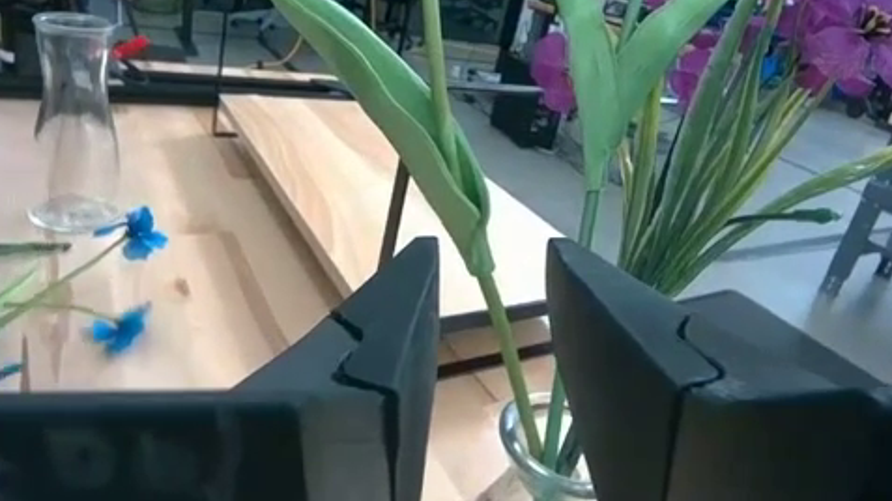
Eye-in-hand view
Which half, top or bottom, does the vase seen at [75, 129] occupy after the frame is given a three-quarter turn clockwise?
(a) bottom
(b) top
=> (a)
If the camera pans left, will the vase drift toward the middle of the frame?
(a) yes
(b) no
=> (a)
